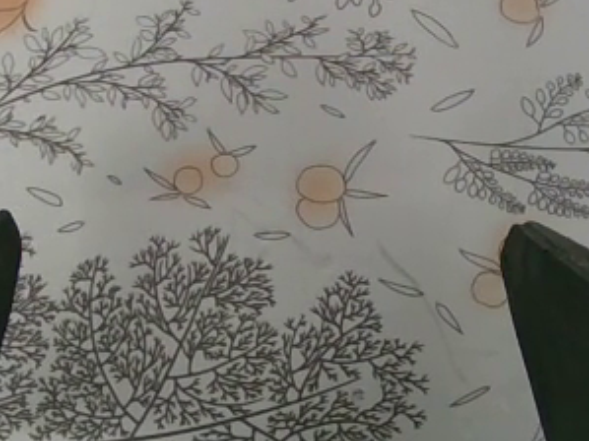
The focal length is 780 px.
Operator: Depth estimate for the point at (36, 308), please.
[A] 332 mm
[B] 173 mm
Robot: [B] 173 mm
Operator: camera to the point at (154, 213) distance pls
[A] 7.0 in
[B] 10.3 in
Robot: [A] 7.0 in
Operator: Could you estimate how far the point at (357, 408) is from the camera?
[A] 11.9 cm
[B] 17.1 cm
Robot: [B] 17.1 cm
